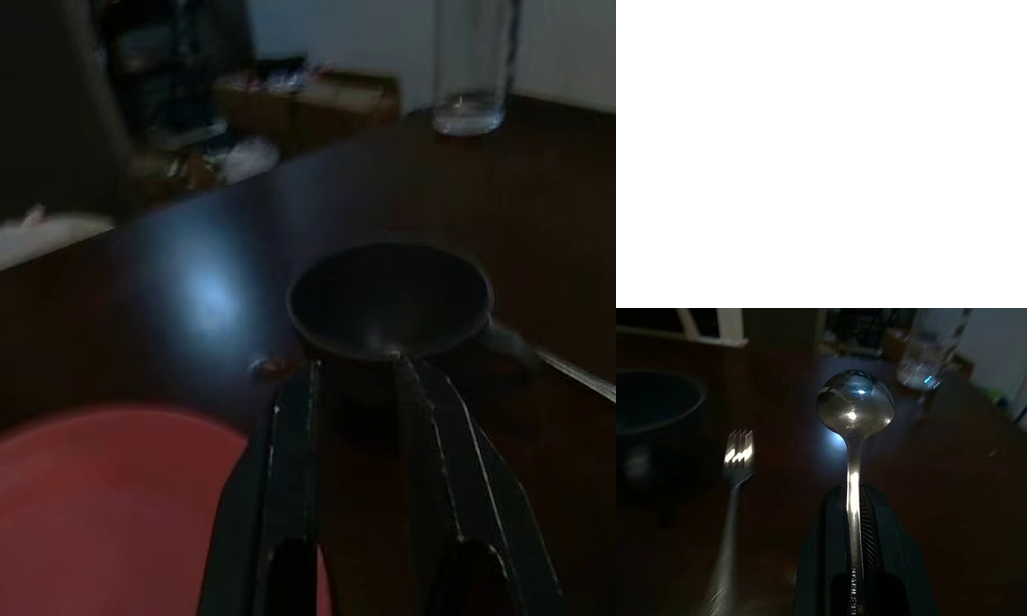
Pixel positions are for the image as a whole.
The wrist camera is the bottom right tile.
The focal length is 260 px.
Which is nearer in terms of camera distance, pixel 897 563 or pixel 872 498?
pixel 897 563

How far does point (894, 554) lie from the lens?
0.071m

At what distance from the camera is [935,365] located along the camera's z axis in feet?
1.356

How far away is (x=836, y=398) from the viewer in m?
0.134

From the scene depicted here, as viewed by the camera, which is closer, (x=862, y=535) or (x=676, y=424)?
(x=862, y=535)

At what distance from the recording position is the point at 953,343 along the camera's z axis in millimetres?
387

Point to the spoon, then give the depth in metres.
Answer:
[853, 424], 0.129 metres

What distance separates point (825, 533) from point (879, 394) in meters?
0.085

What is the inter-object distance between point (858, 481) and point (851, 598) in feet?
0.154

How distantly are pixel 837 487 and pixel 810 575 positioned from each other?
44 mm

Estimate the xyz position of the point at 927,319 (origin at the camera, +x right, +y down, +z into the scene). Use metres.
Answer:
(0.157, -0.207, 0.387)

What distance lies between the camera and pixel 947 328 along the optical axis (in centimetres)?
37.6

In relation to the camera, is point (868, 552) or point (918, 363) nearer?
point (868, 552)

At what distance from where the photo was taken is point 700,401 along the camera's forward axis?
0.674ft

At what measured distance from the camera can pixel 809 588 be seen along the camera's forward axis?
65 millimetres

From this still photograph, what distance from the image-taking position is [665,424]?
0.177 m

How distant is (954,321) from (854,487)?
377 mm

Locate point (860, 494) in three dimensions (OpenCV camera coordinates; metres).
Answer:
(0.015, 0.014, 0.100)
